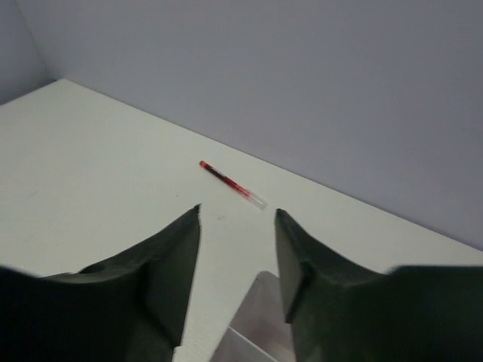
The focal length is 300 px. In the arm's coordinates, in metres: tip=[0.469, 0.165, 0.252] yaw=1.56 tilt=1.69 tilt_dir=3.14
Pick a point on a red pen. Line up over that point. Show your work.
Red pen: at (245, 192)
Going straight down, the gripper lands at: (236, 314)
Gap right in the picture ≈ 0.005 m
Gap up in the picture ≈ 0.232 m
Picture right, in the arm's axes = (cos(yaw), sin(yaw)) = (cos(1.56), sin(1.56)) = (0.011, 1.000)
Picture up, in the arm's axes = (-sin(yaw), cos(yaw)) = (-1.000, 0.011)
Move = gap right × picture right + gap up × picture up = 0.005 × (0.011, 1.000) + 0.232 × (-1.000, 0.011) = (-0.232, 0.008) m
Goal = tip + move = (0.469, 0.165) + (-0.232, 0.008) = (0.237, 0.173) m
Distance to move = √((-0.232)² + 0.008²) = 0.232 m
Already lined up (within 0.02 m)? 0.232 ≥ 0.02, so no
